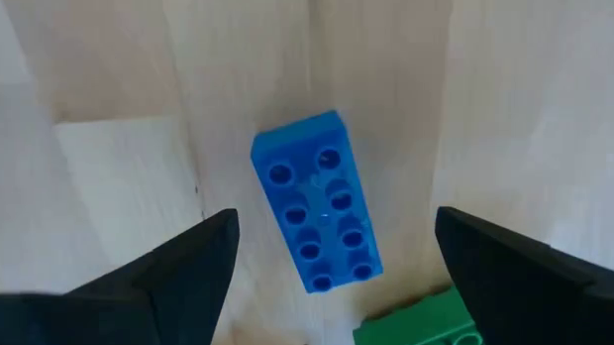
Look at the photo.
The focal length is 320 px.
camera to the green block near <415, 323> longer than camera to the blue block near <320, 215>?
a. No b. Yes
b
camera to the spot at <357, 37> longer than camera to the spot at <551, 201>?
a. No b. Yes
a
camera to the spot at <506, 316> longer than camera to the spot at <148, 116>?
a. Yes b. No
b
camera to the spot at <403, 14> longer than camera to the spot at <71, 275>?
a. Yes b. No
b
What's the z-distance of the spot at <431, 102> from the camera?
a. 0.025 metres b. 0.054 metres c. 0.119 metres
c
